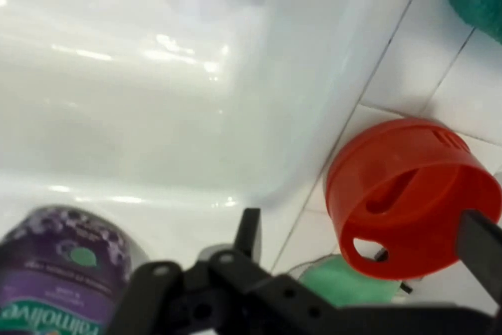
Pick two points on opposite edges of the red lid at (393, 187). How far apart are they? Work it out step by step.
True span ≈ 13.5 cm
Opposite edges: (353, 138), (455, 261)
Span in the image = √((455 − 353)² + (261 − 138)²) = 160 px
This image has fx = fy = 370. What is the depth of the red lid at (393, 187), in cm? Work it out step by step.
Distance = focal length × true span ÷ span in the image = 370 × 13.5 ÷ 160 = 31.2 cm
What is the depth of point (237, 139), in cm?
36.1
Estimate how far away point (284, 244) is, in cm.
37.3
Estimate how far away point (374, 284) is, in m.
0.415
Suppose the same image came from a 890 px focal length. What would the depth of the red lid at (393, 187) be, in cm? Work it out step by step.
Distance = focal length × true span ÷ span in the image = 890 × 13.5 ÷ 160 = 75.1 cm
